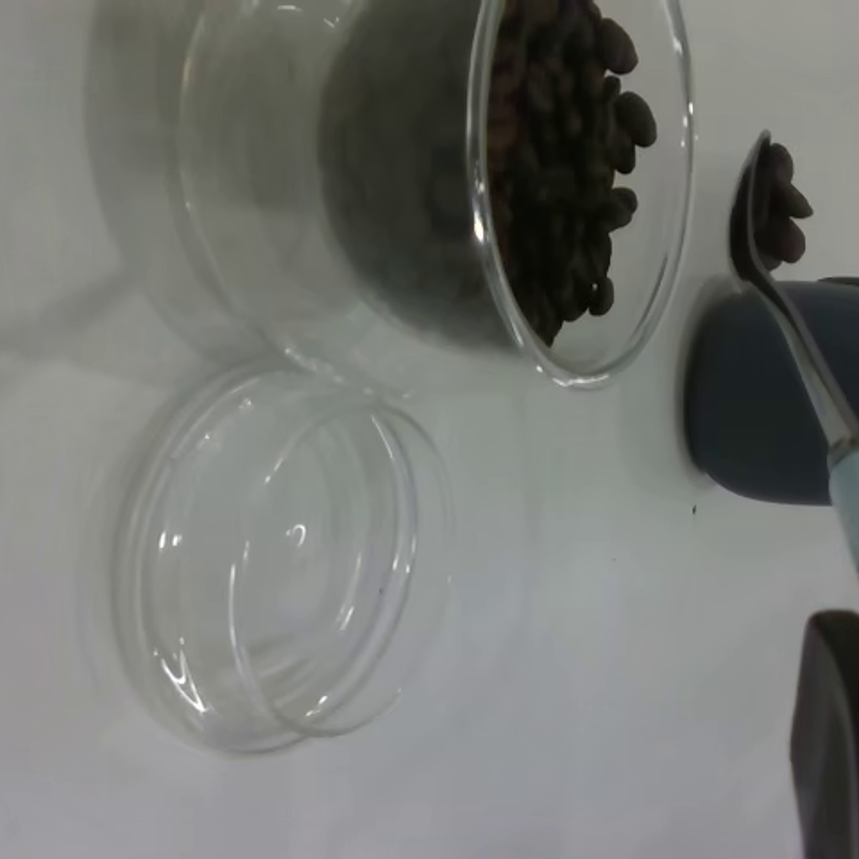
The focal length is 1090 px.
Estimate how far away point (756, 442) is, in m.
0.430
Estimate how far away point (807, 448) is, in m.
0.418
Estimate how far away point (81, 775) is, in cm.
21.8
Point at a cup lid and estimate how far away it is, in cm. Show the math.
Pixel: (283, 577)
Edge pixels: (224, 750), (336, 386)
Size in pixels = √((336 - 224)² + (750 - 386)²) = 381 px
True size ≈ 8.9 cm
Depth = focal length × true size / size in pixels = 1090 × 8.9 / 381 = 25.5 cm
